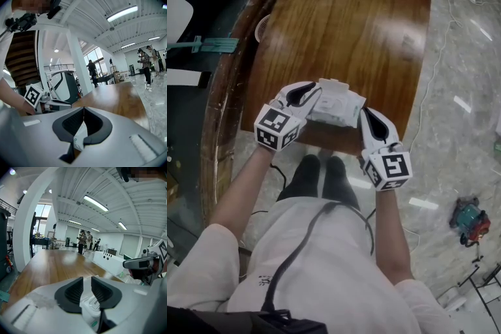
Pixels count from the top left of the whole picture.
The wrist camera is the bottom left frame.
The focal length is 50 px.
**Question:** Give me the depth of the surface at (119,229). Reply in plain English.
**Answer:** The camera sees the surface at (119,229) at a depth of 348cm.

**Question:** Give me the depth of the surface at (99,221). Reply in plain English.
**Answer:** The camera sees the surface at (99,221) at a depth of 357cm.

**Question:** Give me the depth of the surface at (124,254). Reply in plain English.
**Answer:** The camera sees the surface at (124,254) at a depth of 365cm.

